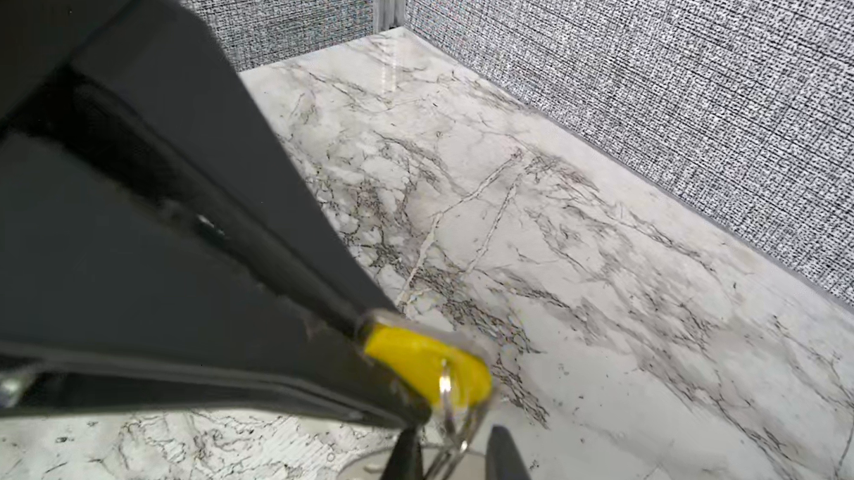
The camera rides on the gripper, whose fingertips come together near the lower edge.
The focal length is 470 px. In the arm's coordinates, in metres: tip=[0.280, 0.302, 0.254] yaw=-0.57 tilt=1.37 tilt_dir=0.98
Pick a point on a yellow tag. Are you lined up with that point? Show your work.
Yellow tag: pixel (405, 349)
Where the gripper would land if lowered straight down: (452, 453)
Offset right in the image ≈ -0.012 m
Offset up in the image ≈ 0.004 m
Image right, in the arm's axes = (cos(yaw), sin(yaw)) = (cos(-0.57), sin(-0.57)) = (0.842, -0.540)
Image up, in the arm's axes = (-sin(yaw), cos(yaw)) = (0.540, 0.842)
Move = offset right * image right + offset up * image up = -0.012 * (0.842, -0.540) + 0.004 * (0.540, 0.842) = (-0.008, 0.010) m
New position = tip + move = (0.280, 0.302) + (-0.008, 0.010) = (0.272, 0.312) m
Length of the move = sqrt((-0.008)^2 + 0.010^2) = 0.013 m
Lined up (within 0.02 m)? 0.013 < 0.02, so yes
